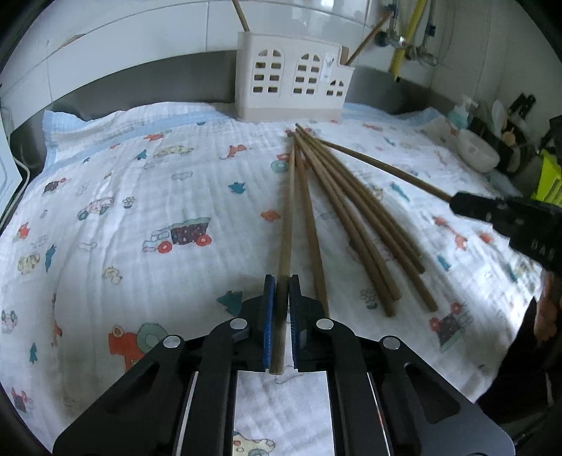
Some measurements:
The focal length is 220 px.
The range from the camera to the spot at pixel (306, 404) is 3.4 in.
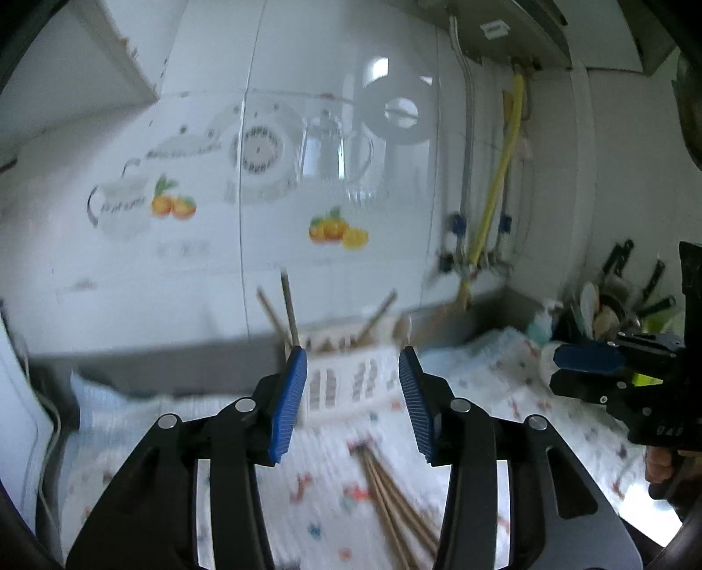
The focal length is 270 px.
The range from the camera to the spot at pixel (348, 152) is 14.5 in.
